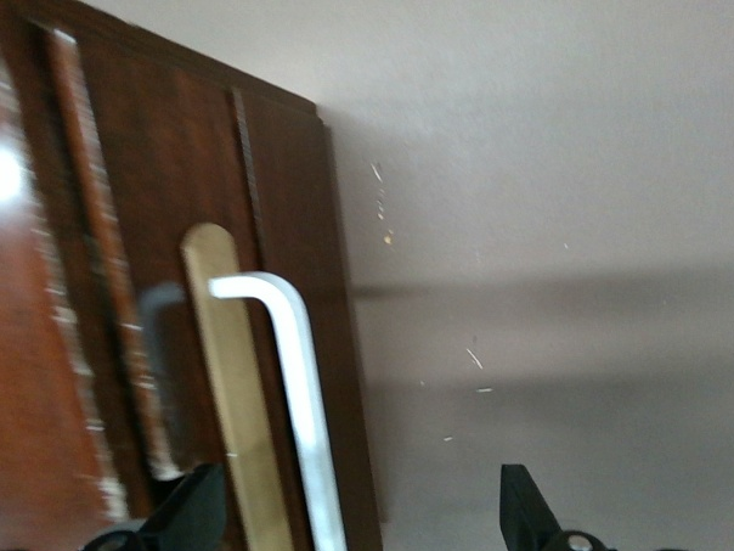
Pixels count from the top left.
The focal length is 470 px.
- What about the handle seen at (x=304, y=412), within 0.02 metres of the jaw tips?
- nope
